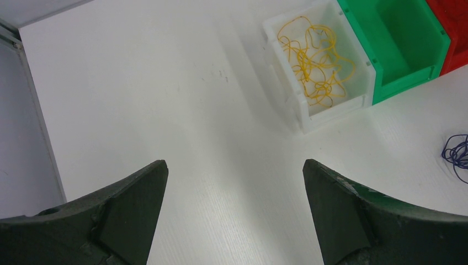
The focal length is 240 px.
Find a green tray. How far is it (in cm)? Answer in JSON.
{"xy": [403, 38], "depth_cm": 41.0}
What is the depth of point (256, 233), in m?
0.387
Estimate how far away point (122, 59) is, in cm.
44.5
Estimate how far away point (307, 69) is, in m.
0.423
